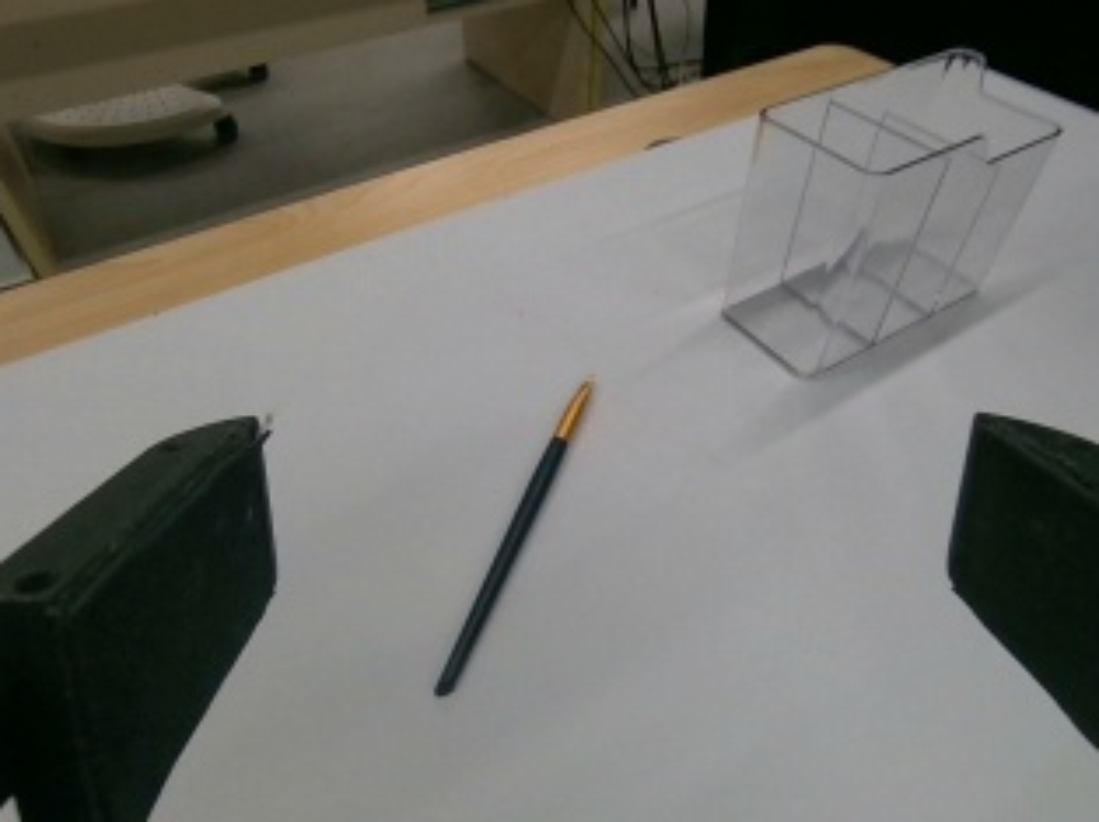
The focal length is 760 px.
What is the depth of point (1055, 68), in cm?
95.4
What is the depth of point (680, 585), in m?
0.266
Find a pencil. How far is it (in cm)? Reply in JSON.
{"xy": [540, 484], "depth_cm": 29.2}
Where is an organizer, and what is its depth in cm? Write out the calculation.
Location: (901, 239)
Endpoints: (728, 275), (1036, 116)
Size in pixels = √((1036 − 728)² + (275 − 116)²) = 347 px
Real size ≈ 14.8 cm
Distance from the camera = focal length × real size / size in pixels = 760 × 14.8 / 347 = 32.4 cm
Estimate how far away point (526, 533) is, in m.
0.280
